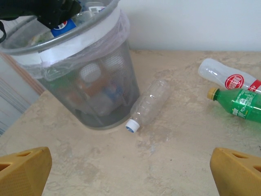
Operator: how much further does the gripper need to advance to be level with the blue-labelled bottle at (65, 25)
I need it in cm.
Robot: 23 centimeters
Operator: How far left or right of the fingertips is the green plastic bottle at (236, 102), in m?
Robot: right by 0.22 meters
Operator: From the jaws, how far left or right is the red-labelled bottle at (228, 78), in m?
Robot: right by 0.24 meters
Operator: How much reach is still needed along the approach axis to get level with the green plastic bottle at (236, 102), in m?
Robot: 0.23 meters
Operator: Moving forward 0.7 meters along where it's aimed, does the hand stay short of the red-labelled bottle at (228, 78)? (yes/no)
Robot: no
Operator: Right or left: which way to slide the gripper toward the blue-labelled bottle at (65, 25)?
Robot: left
